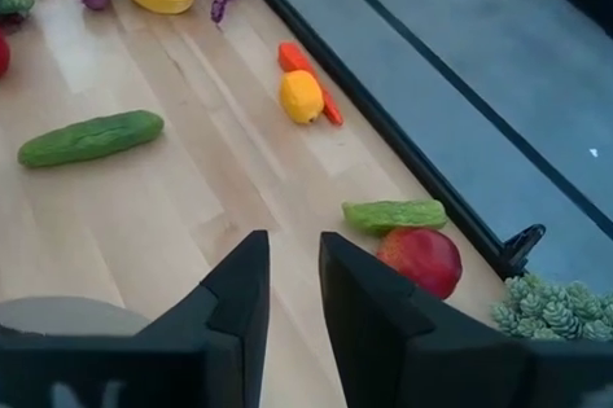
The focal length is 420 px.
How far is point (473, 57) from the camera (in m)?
2.07
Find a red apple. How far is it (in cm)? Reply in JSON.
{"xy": [417, 250], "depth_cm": 41.1}
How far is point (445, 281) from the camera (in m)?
0.40
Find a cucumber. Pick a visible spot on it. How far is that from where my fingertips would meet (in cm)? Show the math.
Where the fingertips would meet: at (291, 256), depth ~ 10.9 cm
Cucumber: at (90, 140), depth ~ 47.1 cm
Ahead = object depth - fingertip depth = 47.1 - 10.9 = 36.2 cm
Right of the fingertips ~ -19.2 cm
Down from the fingertips ~ -6.8 cm
Total distance = sqrt(ahead**2 + right**2 + down**2) = sqrt(36.2**2 + (-19.2)**2 + (-6.8)**2) = 41.5 cm
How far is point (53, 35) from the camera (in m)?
0.58
